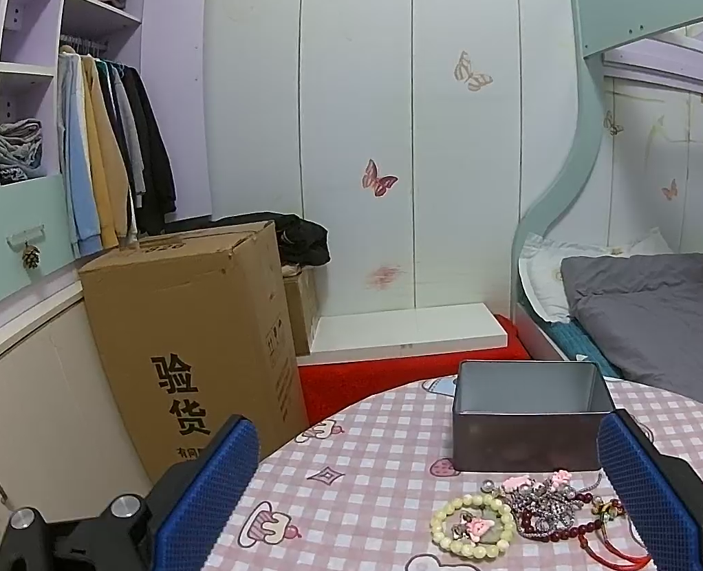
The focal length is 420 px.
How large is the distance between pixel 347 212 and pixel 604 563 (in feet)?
4.557

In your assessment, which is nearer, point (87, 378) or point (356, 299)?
point (87, 378)

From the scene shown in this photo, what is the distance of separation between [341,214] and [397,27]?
0.707 metres

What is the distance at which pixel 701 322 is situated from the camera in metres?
0.901

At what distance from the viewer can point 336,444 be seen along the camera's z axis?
41.4cm

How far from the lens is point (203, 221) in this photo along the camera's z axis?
58.30 inches

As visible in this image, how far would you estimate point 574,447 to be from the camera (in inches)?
12.39

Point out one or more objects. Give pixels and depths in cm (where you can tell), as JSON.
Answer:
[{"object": "pale yellow bead bracelet", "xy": [472, 526]}, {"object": "open grey tin box", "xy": [526, 423], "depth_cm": 32.2}]

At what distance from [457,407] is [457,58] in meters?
1.357

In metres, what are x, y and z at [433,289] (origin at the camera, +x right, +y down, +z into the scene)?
(0.306, 0.016, 1.587)

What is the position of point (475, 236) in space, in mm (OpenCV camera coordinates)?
(454, -182, 1517)

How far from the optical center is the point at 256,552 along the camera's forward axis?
0.285 metres

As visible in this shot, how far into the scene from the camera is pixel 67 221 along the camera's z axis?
0.939 metres

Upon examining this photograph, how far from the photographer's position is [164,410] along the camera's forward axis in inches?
37.67

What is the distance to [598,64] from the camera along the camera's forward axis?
4.056 ft

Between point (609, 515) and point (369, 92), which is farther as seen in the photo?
point (369, 92)

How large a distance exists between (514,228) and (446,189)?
0.300m

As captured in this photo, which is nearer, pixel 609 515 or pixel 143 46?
pixel 609 515
